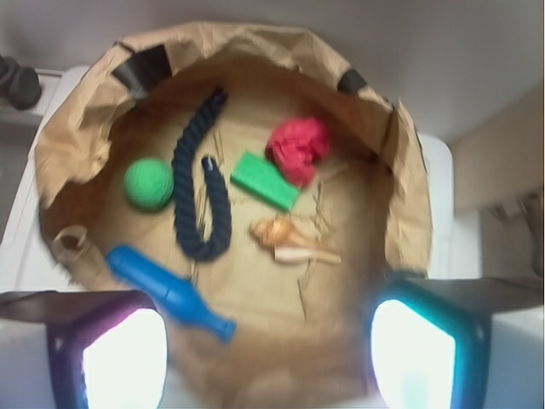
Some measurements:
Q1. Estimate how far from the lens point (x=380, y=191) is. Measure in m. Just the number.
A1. 0.251

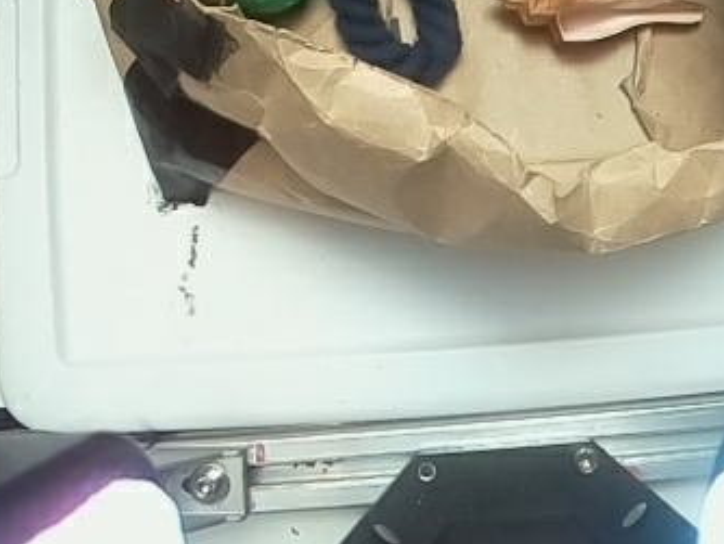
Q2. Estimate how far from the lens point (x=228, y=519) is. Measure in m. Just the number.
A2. 0.296

